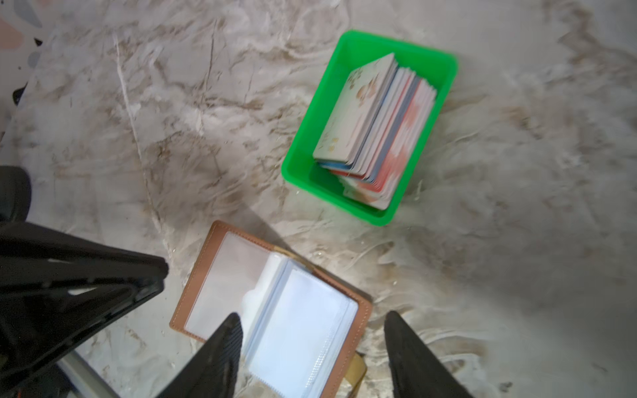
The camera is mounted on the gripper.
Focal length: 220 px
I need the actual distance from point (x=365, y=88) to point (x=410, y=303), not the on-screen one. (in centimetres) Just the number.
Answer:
17.0
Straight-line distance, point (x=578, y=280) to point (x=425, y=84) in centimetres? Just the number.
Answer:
17.1
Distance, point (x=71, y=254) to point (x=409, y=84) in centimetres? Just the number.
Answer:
24.2
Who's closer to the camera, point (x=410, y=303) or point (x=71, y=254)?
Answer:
point (x=71, y=254)
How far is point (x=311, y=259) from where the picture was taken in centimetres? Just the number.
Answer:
21.0
